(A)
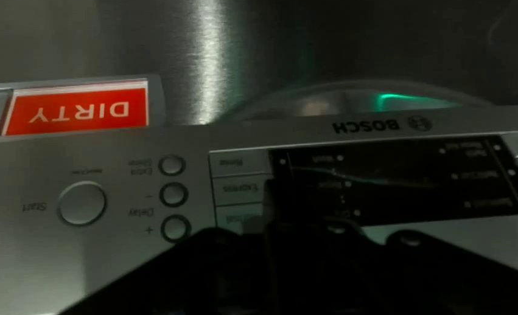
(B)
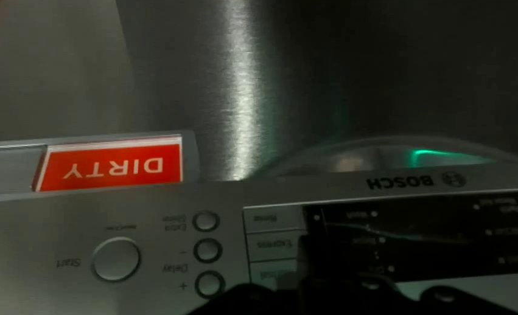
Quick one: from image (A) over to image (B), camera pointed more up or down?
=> Up.
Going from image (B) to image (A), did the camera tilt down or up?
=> Down.
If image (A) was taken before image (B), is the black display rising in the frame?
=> No.
